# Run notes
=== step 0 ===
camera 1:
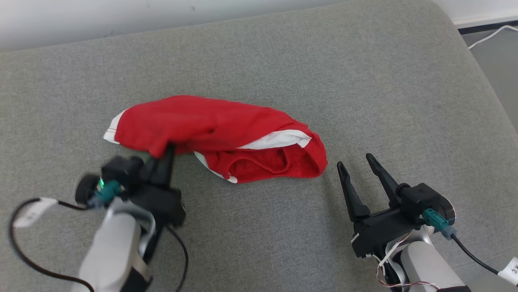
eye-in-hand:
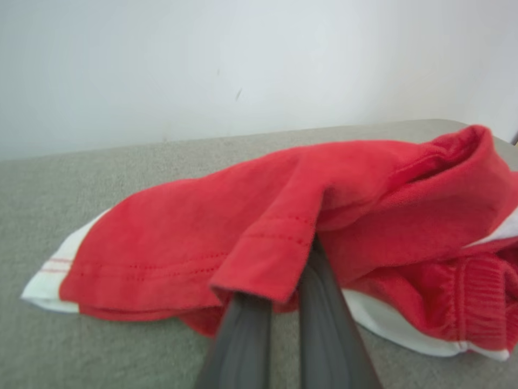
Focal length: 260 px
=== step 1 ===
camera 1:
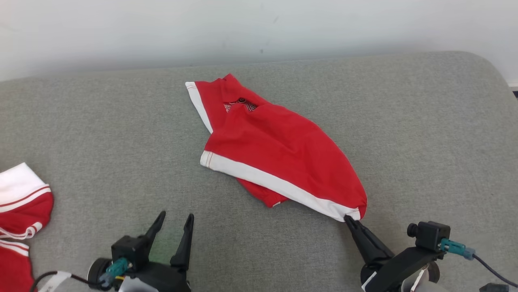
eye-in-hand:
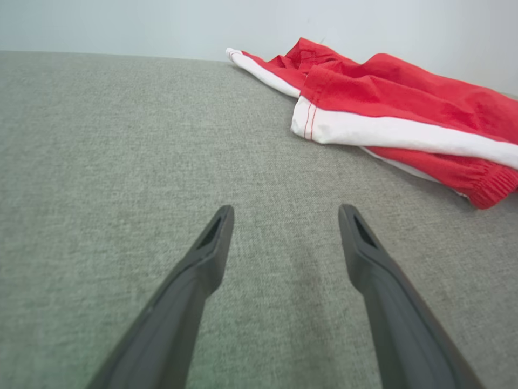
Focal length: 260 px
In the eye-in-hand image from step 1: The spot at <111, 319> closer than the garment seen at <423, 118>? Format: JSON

{"value": true}

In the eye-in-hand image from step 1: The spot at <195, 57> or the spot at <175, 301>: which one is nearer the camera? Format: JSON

{"value": "spot at <175, 301>"}

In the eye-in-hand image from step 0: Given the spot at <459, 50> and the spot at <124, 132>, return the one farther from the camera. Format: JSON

{"value": "spot at <459, 50>"}

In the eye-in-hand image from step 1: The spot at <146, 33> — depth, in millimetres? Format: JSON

{"value_mm": 435}

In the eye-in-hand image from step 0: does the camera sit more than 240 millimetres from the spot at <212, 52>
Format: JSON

{"value": true}

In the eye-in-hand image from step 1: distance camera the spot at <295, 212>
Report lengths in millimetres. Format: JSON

{"value_mm": 144}

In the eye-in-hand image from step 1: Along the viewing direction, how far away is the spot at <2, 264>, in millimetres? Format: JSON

{"value_mm": 108}

